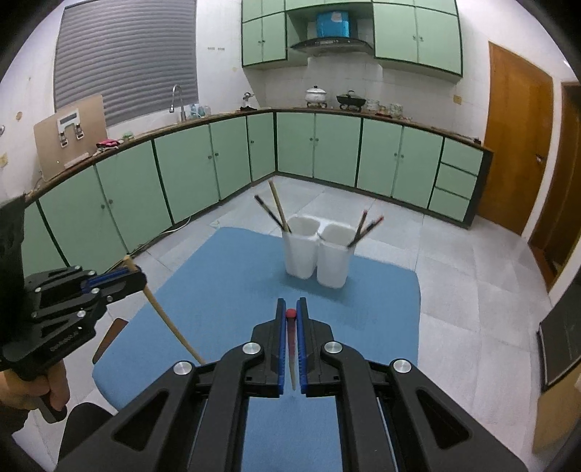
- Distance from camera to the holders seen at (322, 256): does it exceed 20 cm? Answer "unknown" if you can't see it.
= Yes.
